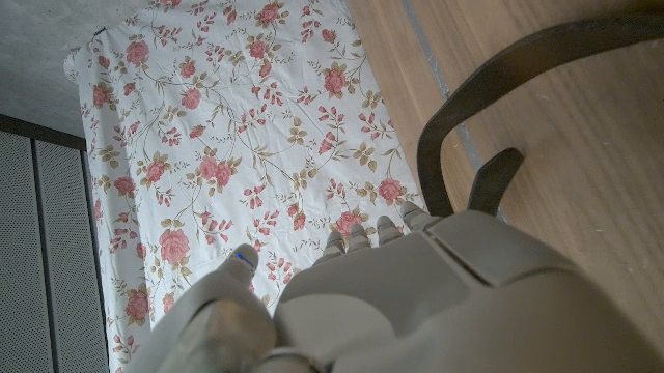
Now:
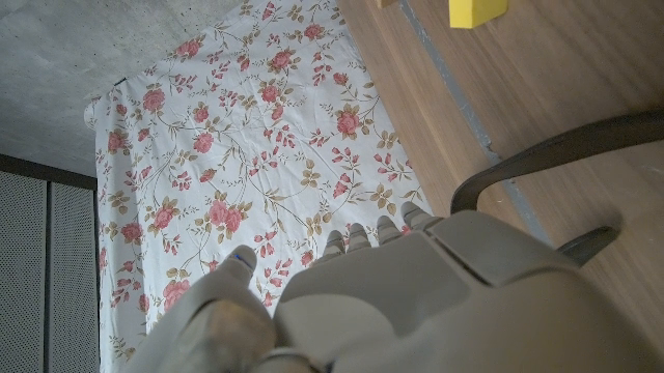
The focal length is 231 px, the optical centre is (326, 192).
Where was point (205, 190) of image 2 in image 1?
[195, 146]
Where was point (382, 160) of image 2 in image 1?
[366, 119]
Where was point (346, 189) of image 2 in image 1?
[330, 146]
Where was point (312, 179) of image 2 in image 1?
[299, 137]
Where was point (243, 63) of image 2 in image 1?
[229, 16]
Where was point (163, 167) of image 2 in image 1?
[152, 122]
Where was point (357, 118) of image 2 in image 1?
[344, 77]
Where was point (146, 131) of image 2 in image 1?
[132, 85]
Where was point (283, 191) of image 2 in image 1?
[271, 147]
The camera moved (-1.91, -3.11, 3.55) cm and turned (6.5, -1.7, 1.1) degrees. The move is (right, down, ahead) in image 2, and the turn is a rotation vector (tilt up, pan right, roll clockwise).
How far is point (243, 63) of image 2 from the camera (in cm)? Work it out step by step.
Same point in image 1: (229, 16)
Lens distortion: small, but non-square pixels can throw off triangulation
Depth: about 70.2 cm
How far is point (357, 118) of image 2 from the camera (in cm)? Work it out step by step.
Same point in image 1: (344, 77)
Lens distortion: small, but non-square pixels can throw off triangulation
Depth: about 56.9 cm
